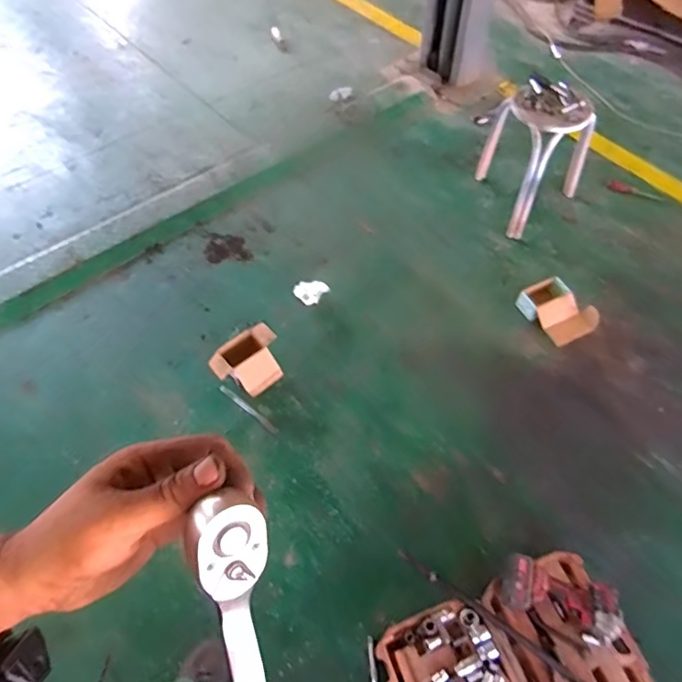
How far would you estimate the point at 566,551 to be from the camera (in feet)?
4.527

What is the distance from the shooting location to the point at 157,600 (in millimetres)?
1312

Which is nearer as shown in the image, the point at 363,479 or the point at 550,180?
the point at 363,479

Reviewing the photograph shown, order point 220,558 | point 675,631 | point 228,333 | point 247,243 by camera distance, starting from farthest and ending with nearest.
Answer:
point 247,243 → point 228,333 → point 675,631 → point 220,558

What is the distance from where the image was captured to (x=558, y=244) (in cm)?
197.4

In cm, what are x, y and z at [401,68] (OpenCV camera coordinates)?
(30.3, -135.6, 259.3)

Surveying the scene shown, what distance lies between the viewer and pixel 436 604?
1.290 meters

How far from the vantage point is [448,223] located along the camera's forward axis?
2.115m

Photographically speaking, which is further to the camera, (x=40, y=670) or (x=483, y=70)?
(x=483, y=70)

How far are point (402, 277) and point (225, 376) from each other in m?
0.777

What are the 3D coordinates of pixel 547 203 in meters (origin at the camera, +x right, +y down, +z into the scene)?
(0.828, -0.553, 2.088)

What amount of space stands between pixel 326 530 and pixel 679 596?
36.64 inches

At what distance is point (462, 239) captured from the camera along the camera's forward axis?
205.7cm

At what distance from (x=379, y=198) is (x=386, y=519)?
4.378 ft

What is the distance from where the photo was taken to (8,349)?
172.9 cm

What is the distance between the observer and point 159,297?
1.841 meters

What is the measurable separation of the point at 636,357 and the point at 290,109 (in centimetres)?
183.7

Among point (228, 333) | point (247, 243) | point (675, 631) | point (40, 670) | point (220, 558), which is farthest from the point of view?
point (247, 243)

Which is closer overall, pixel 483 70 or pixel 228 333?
pixel 228 333

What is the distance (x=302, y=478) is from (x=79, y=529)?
1.278 meters

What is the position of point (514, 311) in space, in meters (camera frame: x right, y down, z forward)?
(0.610, -0.105, 1.831)

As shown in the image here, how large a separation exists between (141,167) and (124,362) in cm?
93.7

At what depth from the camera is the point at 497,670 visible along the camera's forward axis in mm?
1210
